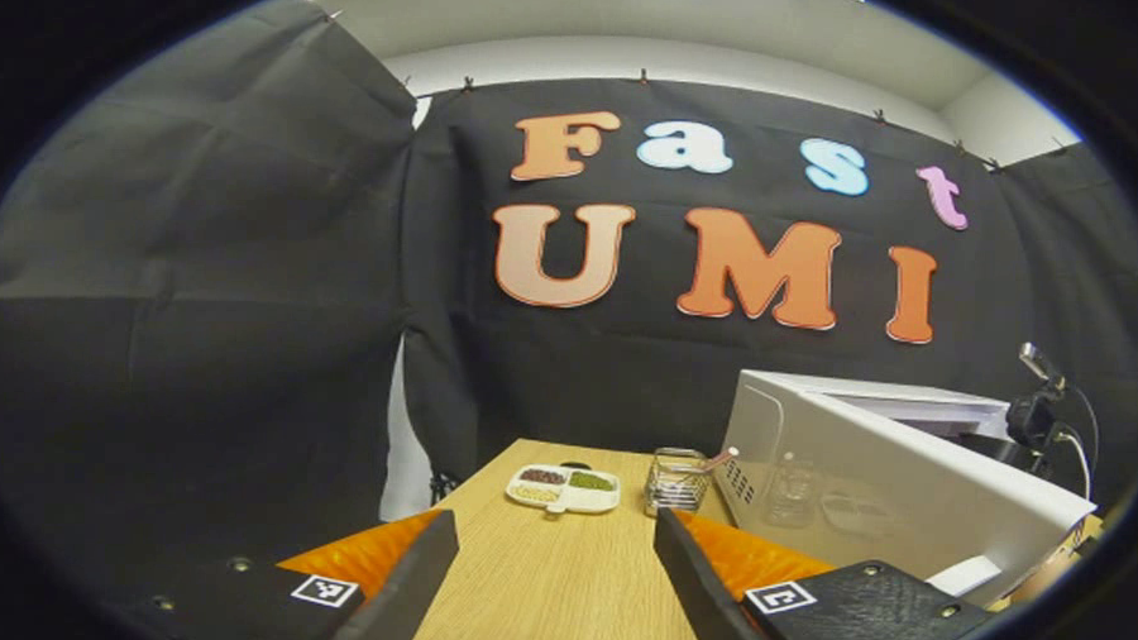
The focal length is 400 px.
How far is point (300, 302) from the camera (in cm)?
65.5
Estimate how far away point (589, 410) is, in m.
0.91
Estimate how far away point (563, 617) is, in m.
0.30
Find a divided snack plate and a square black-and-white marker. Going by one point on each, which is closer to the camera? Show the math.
Divided snack plate: pixel (541, 486), depth ≈ 59.9 cm
Square black-and-white marker: pixel (323, 590), depth ≈ 7.0 cm
Depths: 7.0 < 59.9
Closer: square black-and-white marker
